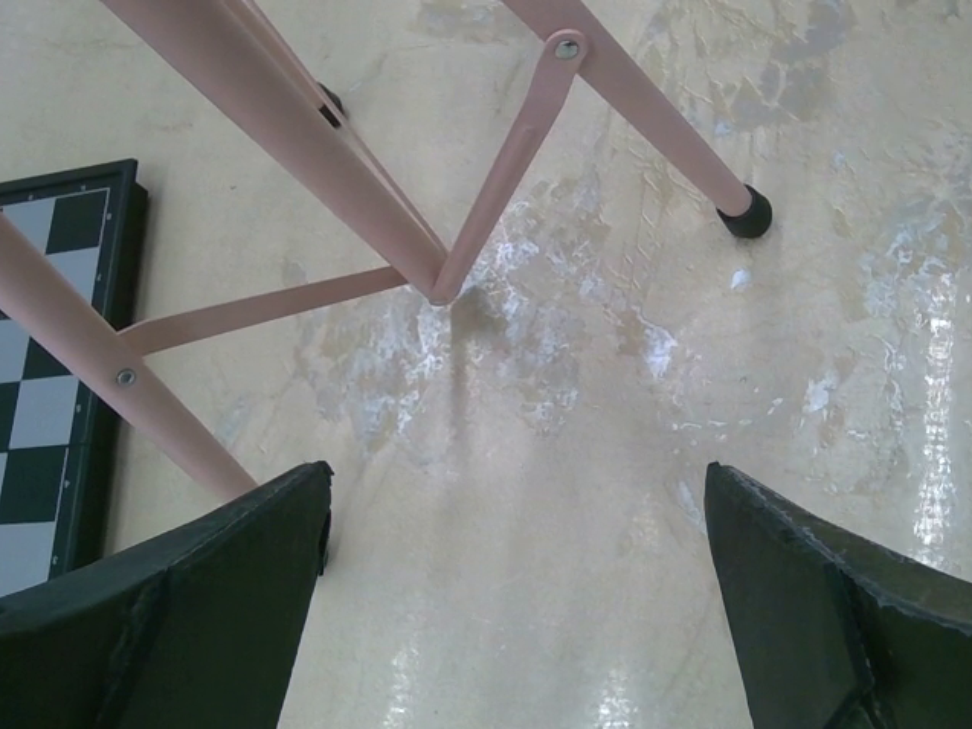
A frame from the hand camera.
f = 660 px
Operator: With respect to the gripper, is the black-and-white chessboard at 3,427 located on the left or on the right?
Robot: left
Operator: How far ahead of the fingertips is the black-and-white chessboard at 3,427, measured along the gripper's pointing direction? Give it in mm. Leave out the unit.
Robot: 119
